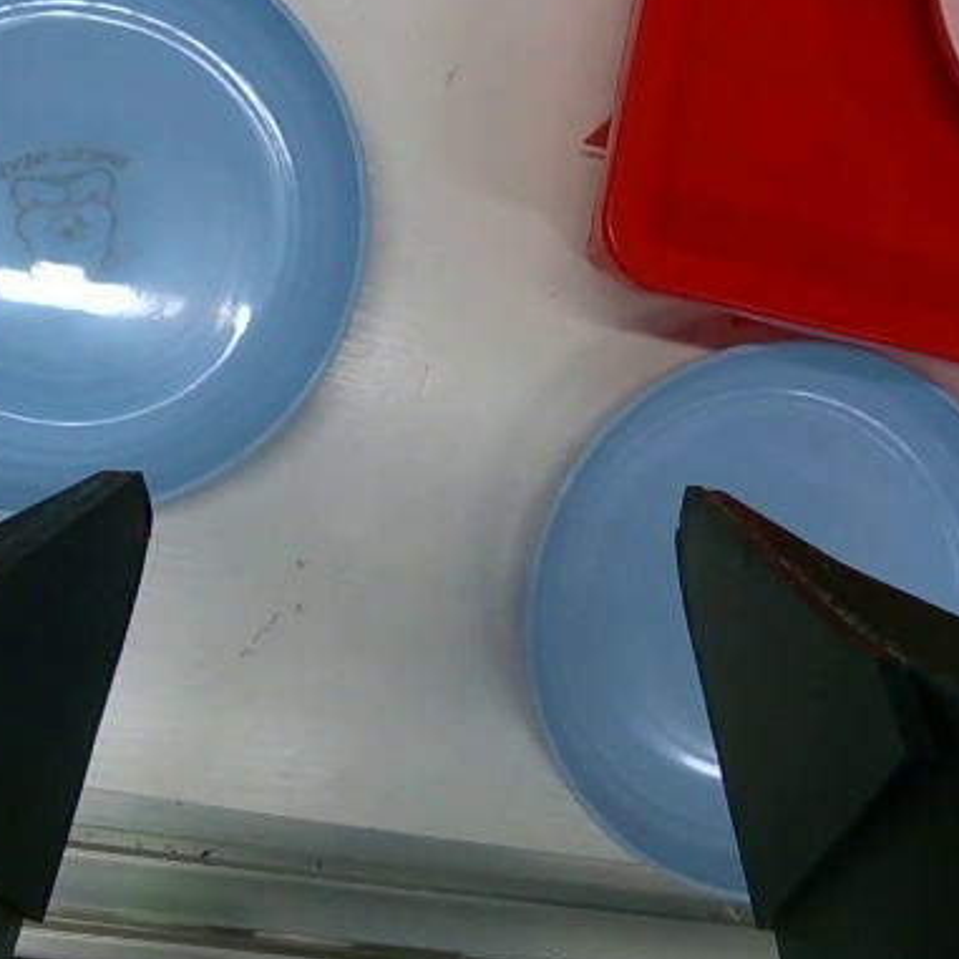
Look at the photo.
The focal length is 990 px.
**So, are my fingers currently left of the light blue plate at (46,182)? Reply YES or NO.**
NO

**Does pushing the gripper 30 cm ahead make its fingertips undershoot the light blue plate at (46,182)? Reply YES or NO.**
NO

